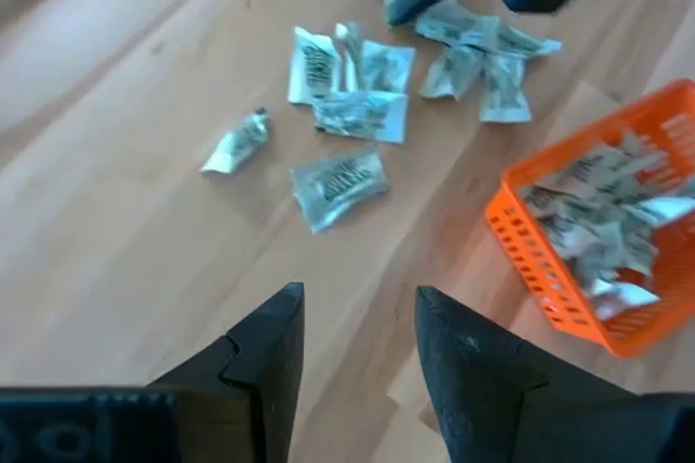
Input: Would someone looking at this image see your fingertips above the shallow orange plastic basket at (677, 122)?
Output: No.
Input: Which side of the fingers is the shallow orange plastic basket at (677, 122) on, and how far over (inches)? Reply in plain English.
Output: The left/right gap between the gripper fingers and the shallow orange plastic basket measures 8.5 in right.
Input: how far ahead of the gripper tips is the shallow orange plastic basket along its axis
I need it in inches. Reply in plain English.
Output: For the fingertips to be even with the shallow orange plastic basket, the arm must advance 7.1 in.
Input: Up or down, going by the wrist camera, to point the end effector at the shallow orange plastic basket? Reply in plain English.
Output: For pointing at the shallow orange plastic basket, the required shift in the wrist image is up.
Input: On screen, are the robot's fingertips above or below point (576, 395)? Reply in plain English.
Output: The robot's fingertips appear above point (576, 395) in the frame.
